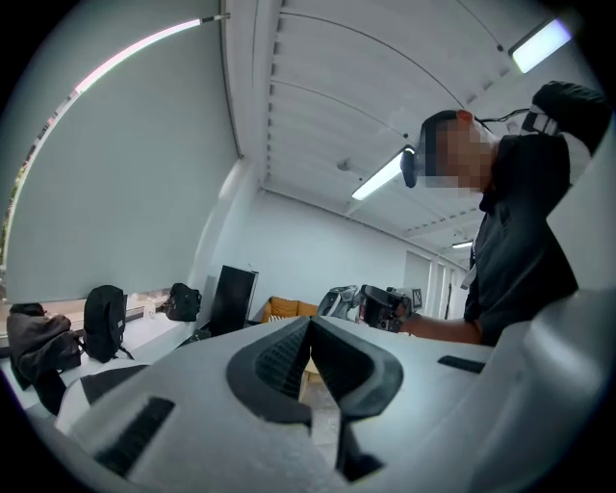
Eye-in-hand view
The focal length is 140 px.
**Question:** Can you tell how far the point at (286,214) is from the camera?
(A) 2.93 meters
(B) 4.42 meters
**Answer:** A

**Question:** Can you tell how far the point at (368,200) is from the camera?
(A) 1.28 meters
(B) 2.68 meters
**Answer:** B

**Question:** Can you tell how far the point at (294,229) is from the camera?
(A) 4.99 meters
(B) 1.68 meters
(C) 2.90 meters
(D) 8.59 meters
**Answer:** C

